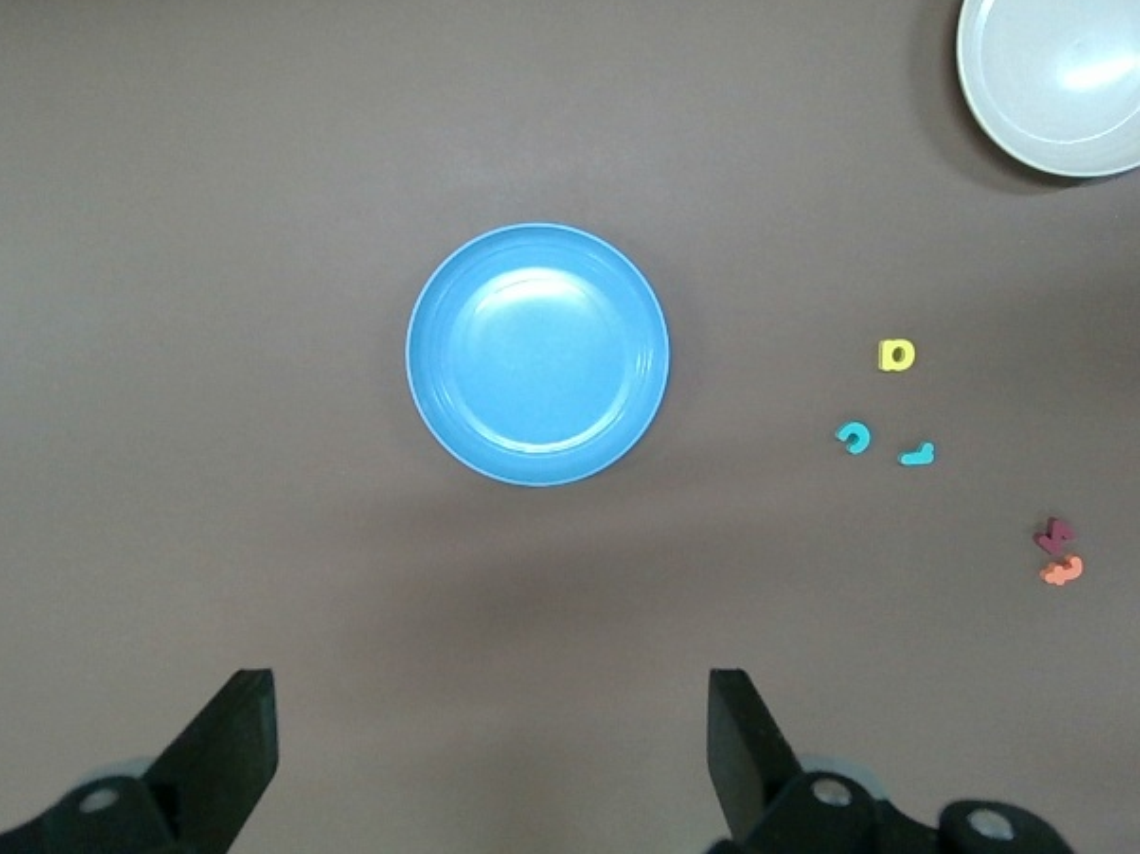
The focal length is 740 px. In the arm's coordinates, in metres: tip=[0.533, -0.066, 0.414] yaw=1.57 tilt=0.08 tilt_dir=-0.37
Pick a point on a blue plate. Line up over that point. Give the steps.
Blue plate: at (536, 332)
Spot straight below the gripper: (541, 402)
Gap right in the image ≈ -0.003 m
Gap up in the image ≈ 0.055 m
Image right, in the arm's axes = (cos(yaw), sin(yaw)) = (cos(1.57), sin(1.57)) = (0.001, 1.000)
Image up, in the arm's axes = (-sin(yaw), cos(yaw)) = (-1.000, 0.001)
Move = gap right × image right + gap up × image up = -0.003 × (0.001, 1.000) + 0.055 × (-1.000, 0.001) = (-0.055, -0.003) m
Goal = tip + move = (0.533, -0.066) + (-0.055, -0.003) = (0.478, -0.069) m
Length of the move = √((-0.055)² + (-0.003)²) = 0.055 m
Already lined up (within 0.02 m)? 0.055 ≥ 0.02, so no
